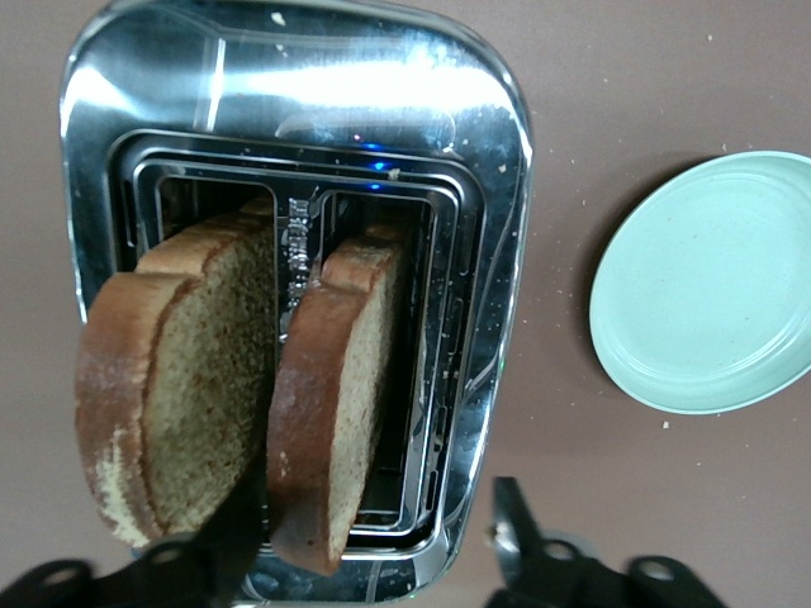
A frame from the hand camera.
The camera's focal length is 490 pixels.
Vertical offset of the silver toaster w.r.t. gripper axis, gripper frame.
According to the wrist camera, the silver toaster sits relative to the claw's center line at 0.122 metres up.
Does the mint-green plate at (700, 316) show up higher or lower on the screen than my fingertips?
The mint-green plate at (700, 316) is higher in the photo.
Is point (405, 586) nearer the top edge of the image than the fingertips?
No.
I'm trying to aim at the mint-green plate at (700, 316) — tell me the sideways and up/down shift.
Centering the claw on the mint-green plate means moving it 0.231 metres to the right and 0.039 metres up.
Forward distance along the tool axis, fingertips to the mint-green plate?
The along-axis distance from the fingertips to the mint-green plate works out to 0.212 metres.
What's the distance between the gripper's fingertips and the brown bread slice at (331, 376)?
Distance from the claw tips to the brown bread slice at (331, 376) is estimated at 0.056 metres.
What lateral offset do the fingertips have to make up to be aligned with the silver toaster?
In the left-right direction, the silver toaster is displaced from the claw by 0.010 metres to the left.
